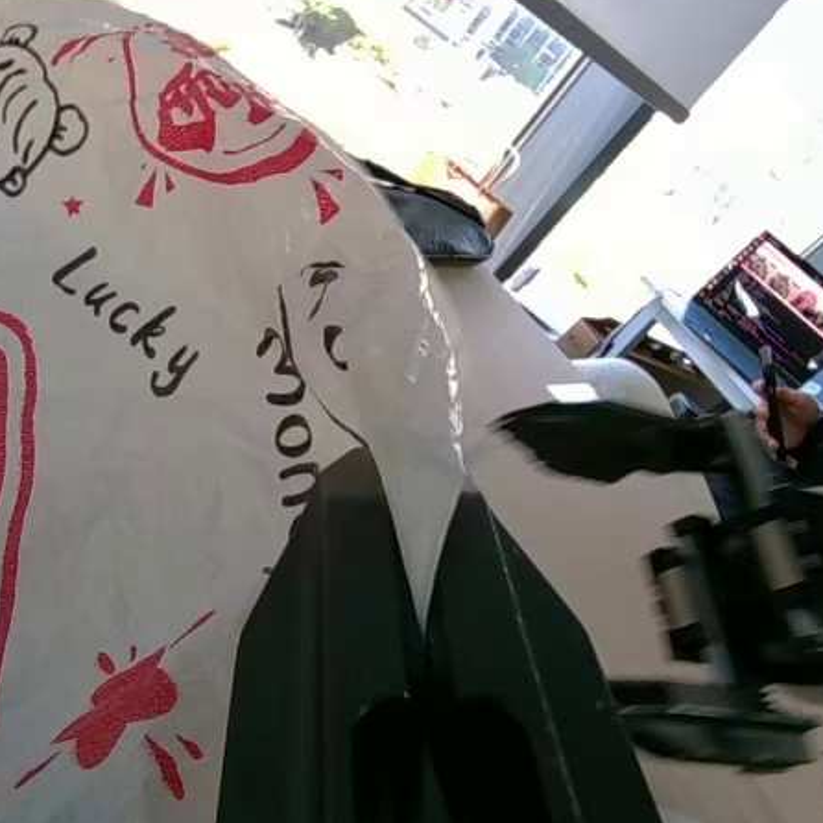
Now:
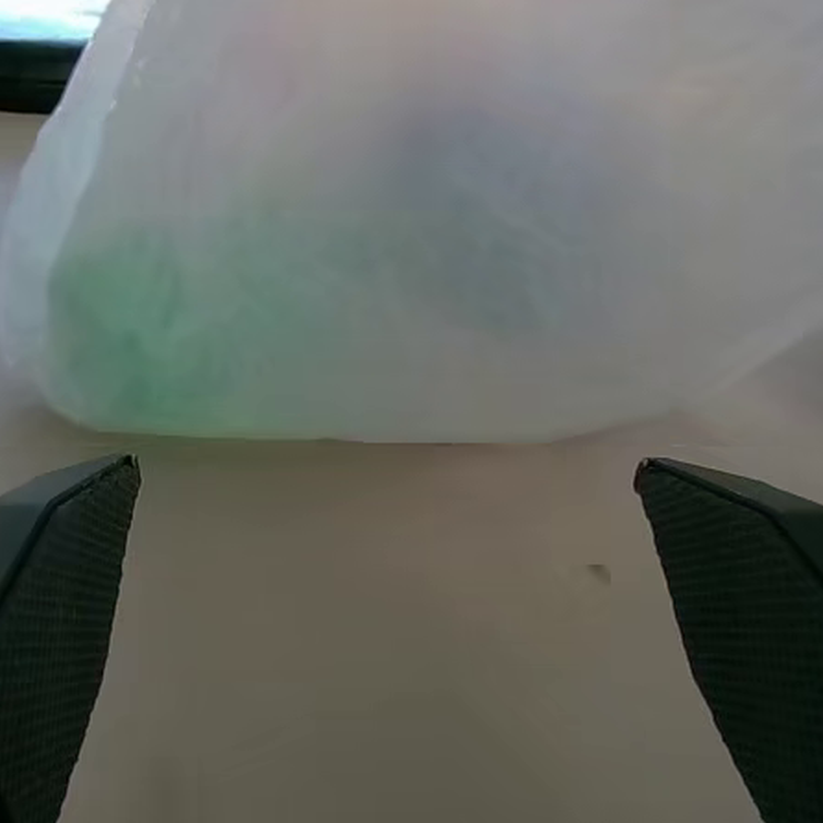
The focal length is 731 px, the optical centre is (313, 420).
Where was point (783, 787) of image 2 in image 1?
on the gripper
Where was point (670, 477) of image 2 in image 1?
on the gripper
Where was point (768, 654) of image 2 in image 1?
on the gripper
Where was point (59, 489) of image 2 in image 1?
on the gripper
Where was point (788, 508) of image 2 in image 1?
on the gripper
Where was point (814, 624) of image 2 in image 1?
on the gripper
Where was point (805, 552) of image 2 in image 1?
on the gripper
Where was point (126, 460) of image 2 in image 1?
on the gripper
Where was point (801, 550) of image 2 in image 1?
on the gripper
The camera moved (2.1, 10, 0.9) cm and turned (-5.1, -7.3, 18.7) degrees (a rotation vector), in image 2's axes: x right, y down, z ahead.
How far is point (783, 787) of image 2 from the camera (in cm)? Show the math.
Match in image 1: it moves with the camera, so can't triangulate
Depth by eye ≈ 7.2 cm
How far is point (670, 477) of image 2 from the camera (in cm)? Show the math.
Match in image 1: it moves with the camera, so can't triangulate
Depth by eye ≈ 9.8 cm
